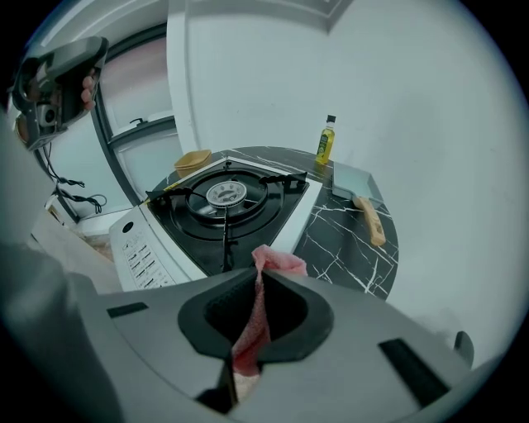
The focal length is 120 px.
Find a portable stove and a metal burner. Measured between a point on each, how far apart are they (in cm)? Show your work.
Portable stove: pixel (256, 216), depth: about 16.5 cm
Metal burner: pixel (225, 193), depth: about 21.5 cm
Offset across the image: about 6.9 cm
Depth offset = 21.5 - 16.5 = 5.0 cm
Total distance = sqrt(offset across the image^2 + depth offset^2) = sqrt(6.9^2 + 5.0^2) = 8.5 cm
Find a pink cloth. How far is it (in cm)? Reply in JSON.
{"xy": [279, 263], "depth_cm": 11.1}
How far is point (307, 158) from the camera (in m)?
0.566
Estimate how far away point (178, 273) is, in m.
0.104
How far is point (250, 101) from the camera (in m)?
0.680
